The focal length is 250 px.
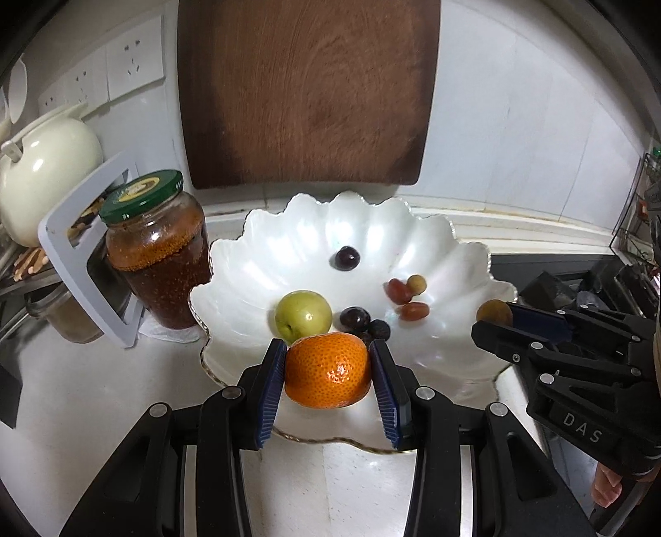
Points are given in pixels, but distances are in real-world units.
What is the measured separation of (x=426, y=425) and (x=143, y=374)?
0.846ft

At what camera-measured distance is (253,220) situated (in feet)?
0.846

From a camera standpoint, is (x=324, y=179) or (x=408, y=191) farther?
(x=408, y=191)

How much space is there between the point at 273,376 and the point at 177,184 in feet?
0.558

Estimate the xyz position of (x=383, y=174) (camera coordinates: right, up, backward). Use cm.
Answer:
(6.4, 12.1, -26.8)

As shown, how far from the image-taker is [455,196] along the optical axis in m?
0.334

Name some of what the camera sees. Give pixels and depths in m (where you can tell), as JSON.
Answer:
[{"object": "white scalloped bowl", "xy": [265, 252], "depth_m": 0.265}, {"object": "green lid", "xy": [143, 197], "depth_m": 0.146}, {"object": "orange mandarin", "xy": [327, 370], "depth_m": 0.106}, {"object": "grey rack", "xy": [79, 256]}, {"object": "green fruit", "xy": [304, 313], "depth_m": 0.197}, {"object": "cream teapot", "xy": [41, 169]}]

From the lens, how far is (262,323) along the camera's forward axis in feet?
0.755

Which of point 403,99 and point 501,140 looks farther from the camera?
point 501,140

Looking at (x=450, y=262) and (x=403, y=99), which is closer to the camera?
(x=403, y=99)

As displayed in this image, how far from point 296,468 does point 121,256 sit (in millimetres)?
216

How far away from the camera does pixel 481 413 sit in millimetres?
67

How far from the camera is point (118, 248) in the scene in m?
0.153

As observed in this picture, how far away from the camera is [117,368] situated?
7.61 inches

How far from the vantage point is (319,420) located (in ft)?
0.489

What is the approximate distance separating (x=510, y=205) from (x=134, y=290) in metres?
0.542

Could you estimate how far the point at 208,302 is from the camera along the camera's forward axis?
18.7 cm

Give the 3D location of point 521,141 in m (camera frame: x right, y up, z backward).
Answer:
(0.300, 0.215, -0.262)
